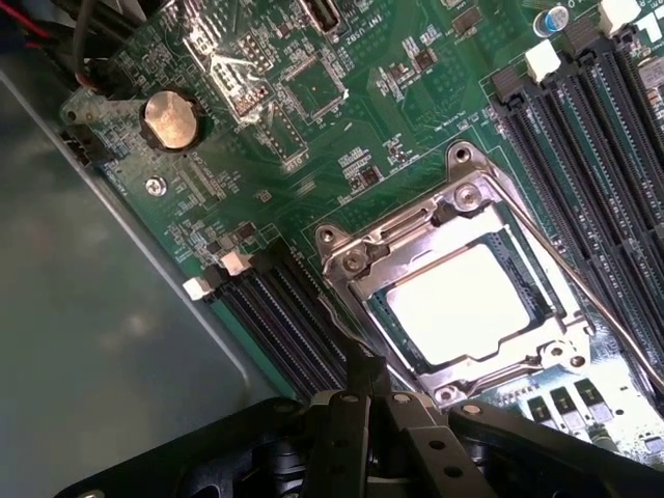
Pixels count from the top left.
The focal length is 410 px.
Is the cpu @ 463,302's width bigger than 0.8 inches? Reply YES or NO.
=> YES
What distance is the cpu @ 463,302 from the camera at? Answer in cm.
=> 14.9 centimetres
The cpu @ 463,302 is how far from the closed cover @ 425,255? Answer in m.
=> 0.023 metres
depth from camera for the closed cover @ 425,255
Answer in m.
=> 0.145 metres
